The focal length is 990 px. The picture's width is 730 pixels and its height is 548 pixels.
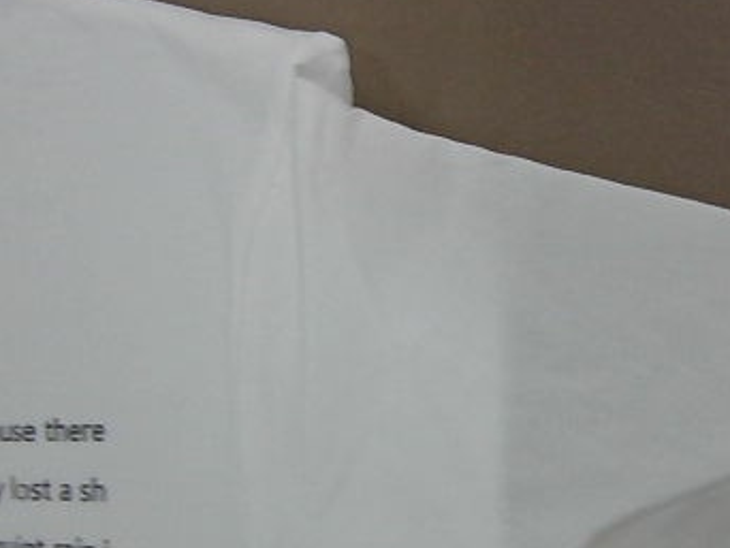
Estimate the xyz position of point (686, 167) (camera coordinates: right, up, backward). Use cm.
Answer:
(9.7, 3.2, -29.7)

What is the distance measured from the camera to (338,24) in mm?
352

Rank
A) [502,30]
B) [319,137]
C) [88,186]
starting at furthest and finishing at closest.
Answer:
[88,186] > [319,137] > [502,30]

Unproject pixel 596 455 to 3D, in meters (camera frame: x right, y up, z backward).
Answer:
(0.072, -0.056, -0.300)

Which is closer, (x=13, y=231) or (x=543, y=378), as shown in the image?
(x=543, y=378)

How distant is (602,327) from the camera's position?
30.3 cm

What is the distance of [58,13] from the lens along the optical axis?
16.02 inches

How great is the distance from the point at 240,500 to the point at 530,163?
0.155m

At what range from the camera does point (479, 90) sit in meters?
0.327

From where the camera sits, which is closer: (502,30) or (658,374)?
(658,374)

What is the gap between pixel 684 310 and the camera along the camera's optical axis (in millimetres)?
293

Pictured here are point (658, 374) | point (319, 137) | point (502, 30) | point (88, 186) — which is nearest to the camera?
point (658, 374)

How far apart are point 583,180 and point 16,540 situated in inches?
10.11

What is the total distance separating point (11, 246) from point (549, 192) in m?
0.222

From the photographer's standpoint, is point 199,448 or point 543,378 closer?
point 543,378

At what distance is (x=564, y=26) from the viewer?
1.041ft

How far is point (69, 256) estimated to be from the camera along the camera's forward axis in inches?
15.47

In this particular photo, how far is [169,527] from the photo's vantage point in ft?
1.182

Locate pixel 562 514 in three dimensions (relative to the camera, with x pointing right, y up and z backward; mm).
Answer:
(62, -75, -303)

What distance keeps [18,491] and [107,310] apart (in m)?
0.081

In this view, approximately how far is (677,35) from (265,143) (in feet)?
0.481

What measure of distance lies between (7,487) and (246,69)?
0.188m

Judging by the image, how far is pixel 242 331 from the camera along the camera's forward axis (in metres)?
0.358
